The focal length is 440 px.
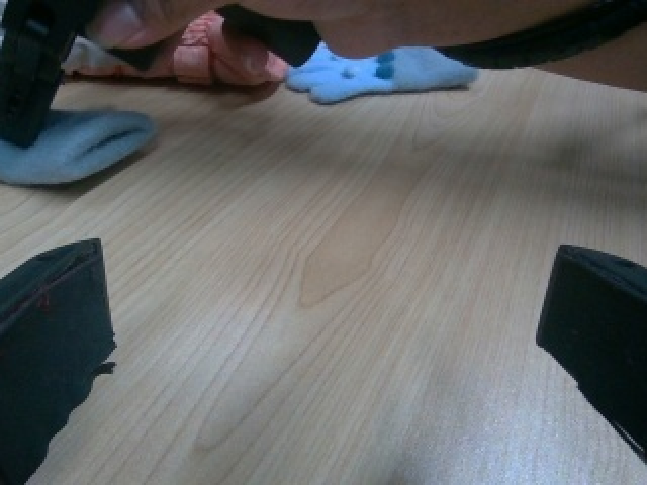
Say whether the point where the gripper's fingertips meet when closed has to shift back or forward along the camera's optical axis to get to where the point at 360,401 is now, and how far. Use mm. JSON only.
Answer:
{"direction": "forward", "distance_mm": 19}

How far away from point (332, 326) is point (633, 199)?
179mm

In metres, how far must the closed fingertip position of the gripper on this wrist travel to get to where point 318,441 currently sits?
0.048

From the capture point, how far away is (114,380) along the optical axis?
12.5 centimetres

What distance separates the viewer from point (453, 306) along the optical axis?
0.543 ft

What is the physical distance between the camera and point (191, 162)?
8.35 inches

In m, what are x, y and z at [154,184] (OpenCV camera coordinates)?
(-0.078, -0.026, 0.195)

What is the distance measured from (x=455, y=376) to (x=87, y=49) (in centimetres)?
26.0

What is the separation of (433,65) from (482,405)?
0.235m

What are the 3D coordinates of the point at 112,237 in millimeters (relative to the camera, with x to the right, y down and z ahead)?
(-84, -2, 168)

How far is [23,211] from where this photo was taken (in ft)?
0.565

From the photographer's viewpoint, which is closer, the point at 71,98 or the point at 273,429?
the point at 273,429

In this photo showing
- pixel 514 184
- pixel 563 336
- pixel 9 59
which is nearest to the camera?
pixel 563 336

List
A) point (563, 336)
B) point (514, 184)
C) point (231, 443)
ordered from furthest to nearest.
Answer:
point (514, 184) > point (231, 443) > point (563, 336)

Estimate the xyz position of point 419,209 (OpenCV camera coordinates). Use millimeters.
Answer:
(43, -15, 207)

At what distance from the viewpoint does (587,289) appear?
77 millimetres

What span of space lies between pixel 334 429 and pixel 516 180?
0.547ft

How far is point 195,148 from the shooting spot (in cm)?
22.1

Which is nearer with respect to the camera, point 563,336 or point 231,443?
point 563,336

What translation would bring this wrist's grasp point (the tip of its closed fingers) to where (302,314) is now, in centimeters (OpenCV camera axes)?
(-0.7, 1.7, 3.9)

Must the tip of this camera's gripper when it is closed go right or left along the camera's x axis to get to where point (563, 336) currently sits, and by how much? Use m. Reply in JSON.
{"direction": "right", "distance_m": 0.044}

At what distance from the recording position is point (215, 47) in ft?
0.807

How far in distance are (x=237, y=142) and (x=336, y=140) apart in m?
0.054

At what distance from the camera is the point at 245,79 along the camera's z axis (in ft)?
0.850

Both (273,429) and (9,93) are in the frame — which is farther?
(9,93)

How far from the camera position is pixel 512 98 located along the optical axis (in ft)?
1.013

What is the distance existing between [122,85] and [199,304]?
18.3 centimetres
